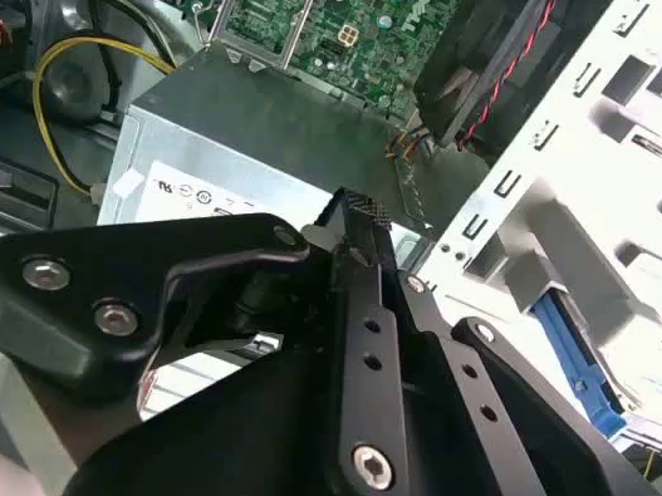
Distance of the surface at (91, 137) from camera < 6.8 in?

No.

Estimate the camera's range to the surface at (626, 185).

Approximately 14.6 in.

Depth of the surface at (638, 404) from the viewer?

Approximately 11.6 in.

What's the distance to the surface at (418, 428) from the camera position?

Approximately 3.3 in.

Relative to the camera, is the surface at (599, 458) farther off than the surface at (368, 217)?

No.

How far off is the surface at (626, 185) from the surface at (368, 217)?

Approximately 12.0 in.

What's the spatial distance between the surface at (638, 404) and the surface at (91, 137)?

Approximately 15.7 in.

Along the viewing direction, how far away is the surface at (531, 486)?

Approximately 2.8 in.

